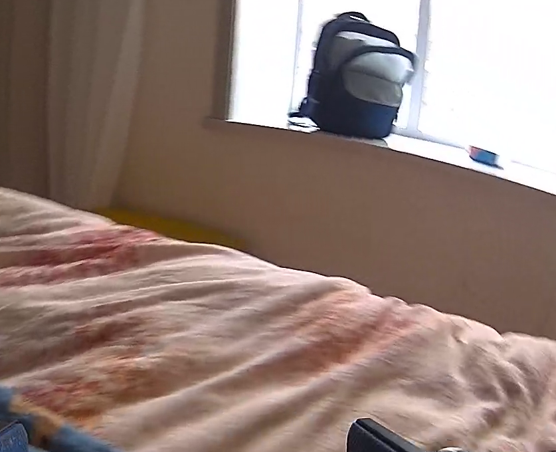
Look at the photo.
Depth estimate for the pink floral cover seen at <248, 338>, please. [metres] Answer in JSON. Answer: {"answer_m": 0.378}
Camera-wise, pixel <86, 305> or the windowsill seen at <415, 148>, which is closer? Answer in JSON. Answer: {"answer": "pixel <86, 305>"}
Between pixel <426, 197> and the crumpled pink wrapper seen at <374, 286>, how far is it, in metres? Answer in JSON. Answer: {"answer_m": null}
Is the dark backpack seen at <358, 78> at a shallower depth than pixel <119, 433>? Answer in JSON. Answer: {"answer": false}
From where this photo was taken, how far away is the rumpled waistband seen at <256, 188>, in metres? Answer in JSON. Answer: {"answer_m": null}
